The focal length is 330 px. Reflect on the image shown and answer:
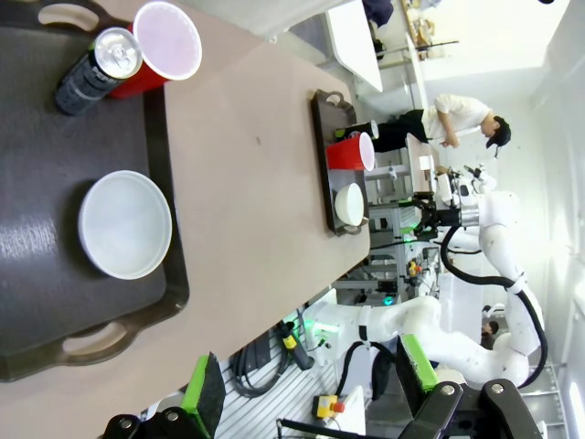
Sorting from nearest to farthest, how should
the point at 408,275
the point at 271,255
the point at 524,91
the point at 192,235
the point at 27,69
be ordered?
1. the point at 27,69
2. the point at 192,235
3. the point at 271,255
4. the point at 408,275
5. the point at 524,91

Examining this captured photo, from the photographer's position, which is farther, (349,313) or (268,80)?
(349,313)

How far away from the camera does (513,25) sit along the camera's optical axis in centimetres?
349.6

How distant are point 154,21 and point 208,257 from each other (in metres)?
0.346

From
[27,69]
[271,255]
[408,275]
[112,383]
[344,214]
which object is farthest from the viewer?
[408,275]

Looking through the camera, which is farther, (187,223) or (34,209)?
(187,223)

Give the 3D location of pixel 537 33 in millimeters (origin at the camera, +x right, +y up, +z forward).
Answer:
(3825, 2924, 3308)

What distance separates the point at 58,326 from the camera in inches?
11.24

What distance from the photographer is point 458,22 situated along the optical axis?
4027 mm

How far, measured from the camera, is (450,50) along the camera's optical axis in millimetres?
4315

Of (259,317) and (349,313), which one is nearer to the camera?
(259,317)

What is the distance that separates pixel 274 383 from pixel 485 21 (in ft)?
18.331

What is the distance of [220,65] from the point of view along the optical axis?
0.540 meters

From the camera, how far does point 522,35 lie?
348.4cm

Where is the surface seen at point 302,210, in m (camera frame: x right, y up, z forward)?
(0.039, 0.037, 0.768)

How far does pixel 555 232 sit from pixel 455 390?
5.674 meters

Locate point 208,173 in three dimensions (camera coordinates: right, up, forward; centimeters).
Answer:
(-12.1, 8.5, 51.2)

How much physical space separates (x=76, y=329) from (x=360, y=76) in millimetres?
1415

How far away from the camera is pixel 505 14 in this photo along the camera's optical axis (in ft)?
11.423

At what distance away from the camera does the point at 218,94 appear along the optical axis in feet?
1.763

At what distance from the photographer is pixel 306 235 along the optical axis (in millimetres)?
783

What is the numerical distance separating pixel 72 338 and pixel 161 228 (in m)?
0.172

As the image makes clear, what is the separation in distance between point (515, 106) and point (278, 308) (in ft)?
18.108
